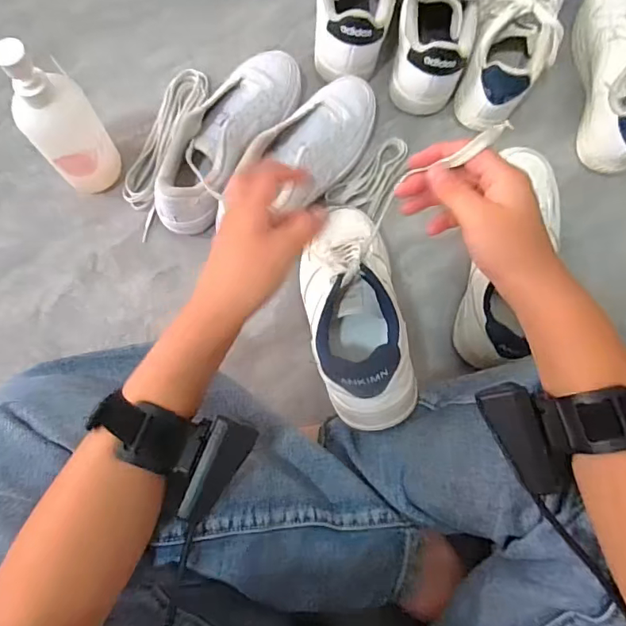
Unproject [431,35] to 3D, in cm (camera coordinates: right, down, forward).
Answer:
(14.5, -34.8, 62.4)

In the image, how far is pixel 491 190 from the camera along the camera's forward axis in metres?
0.341

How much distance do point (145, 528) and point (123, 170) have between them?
441 mm

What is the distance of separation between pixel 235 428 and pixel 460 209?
209 millimetres

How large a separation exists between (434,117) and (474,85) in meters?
0.058

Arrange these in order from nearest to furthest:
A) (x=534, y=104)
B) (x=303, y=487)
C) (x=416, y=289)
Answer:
(x=303, y=487) → (x=416, y=289) → (x=534, y=104)

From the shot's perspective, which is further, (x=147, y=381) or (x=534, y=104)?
(x=534, y=104)

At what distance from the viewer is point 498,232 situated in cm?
33.4

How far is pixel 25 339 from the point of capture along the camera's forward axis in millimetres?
550

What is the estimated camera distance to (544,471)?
0.343 metres

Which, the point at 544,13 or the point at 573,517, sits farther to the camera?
the point at 544,13

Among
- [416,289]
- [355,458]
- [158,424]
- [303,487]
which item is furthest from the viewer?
[416,289]

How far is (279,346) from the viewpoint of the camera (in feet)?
1.881

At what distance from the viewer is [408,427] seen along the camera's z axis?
439 mm

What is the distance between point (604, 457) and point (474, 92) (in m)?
0.434

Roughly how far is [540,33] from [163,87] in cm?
45.0

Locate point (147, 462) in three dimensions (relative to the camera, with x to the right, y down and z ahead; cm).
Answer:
(-10.0, 9.0, 28.9)

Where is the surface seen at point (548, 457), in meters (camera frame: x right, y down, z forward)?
(0.150, 0.093, 0.340)

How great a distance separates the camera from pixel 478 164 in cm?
34.9

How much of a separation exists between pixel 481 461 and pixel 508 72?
1.372ft

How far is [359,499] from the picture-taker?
422 mm

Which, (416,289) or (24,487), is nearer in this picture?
(24,487)

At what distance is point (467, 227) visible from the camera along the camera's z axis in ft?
1.120
